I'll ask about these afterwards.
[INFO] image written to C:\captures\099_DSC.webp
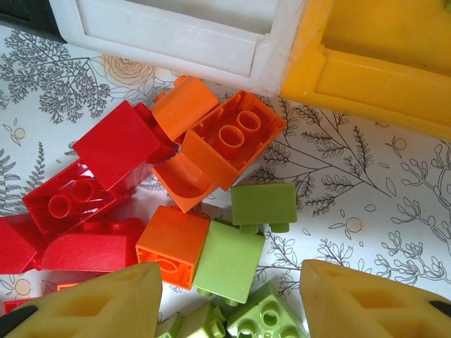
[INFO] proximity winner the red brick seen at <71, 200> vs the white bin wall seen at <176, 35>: the white bin wall
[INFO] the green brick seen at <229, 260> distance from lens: 0.15 m
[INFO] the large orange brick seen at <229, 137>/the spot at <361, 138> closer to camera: the large orange brick seen at <229, 137>
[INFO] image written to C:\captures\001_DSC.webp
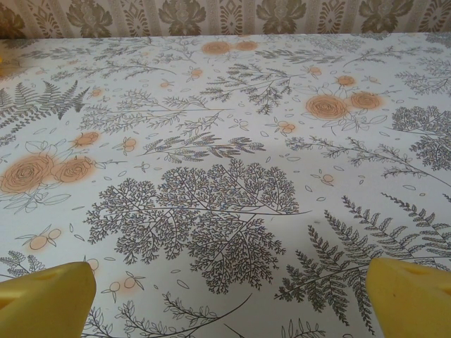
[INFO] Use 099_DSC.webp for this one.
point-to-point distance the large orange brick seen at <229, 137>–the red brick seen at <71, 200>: 0.10 m
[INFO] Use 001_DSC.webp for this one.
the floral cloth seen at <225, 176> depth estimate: 0.22 m
